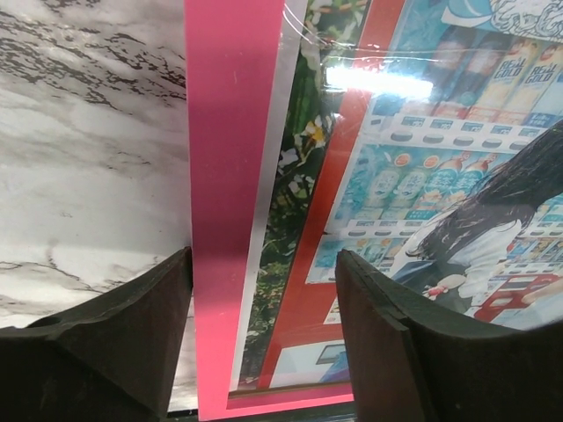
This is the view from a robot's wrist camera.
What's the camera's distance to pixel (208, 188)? 11.6 cm
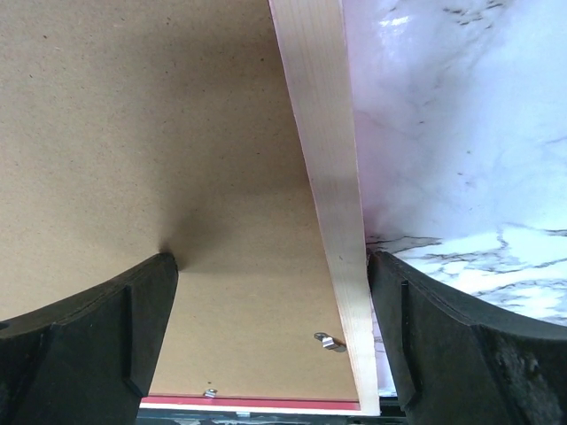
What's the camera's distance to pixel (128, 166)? 12.3 cm
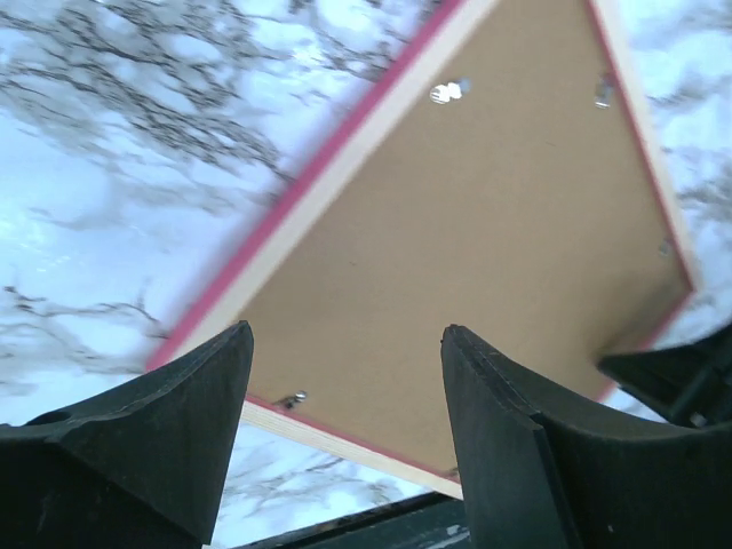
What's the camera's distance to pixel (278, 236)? 24.7 cm
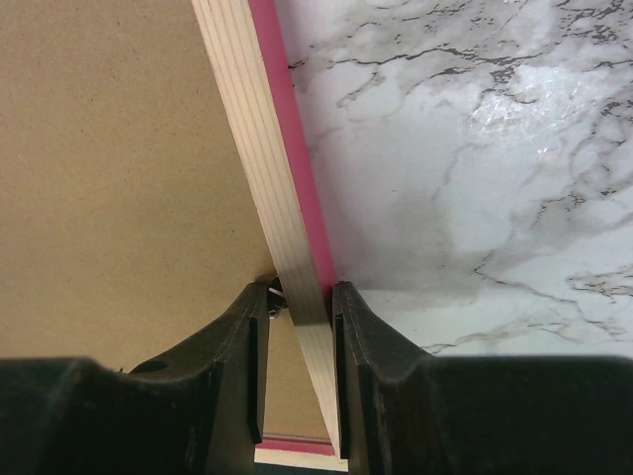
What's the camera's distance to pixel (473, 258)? 13.8 cm
